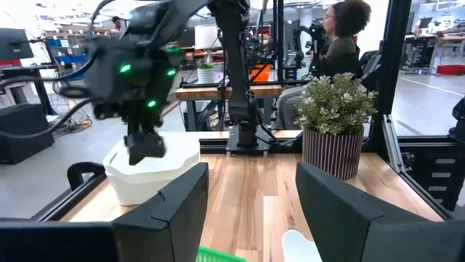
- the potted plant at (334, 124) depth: 49.0cm
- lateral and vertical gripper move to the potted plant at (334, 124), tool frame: 19.8cm right, 9.5cm down
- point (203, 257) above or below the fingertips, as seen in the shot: below
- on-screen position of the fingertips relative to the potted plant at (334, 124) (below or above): below
